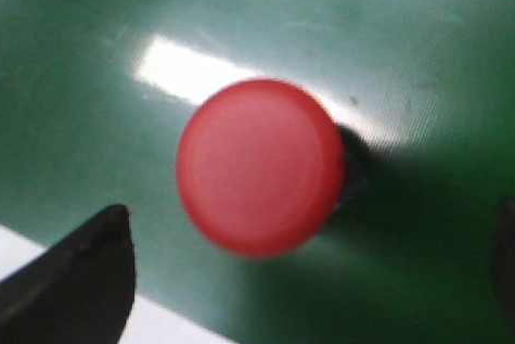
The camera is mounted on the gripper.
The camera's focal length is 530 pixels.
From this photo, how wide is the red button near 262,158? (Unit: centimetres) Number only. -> 3.6
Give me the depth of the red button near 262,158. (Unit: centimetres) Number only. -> 11.2
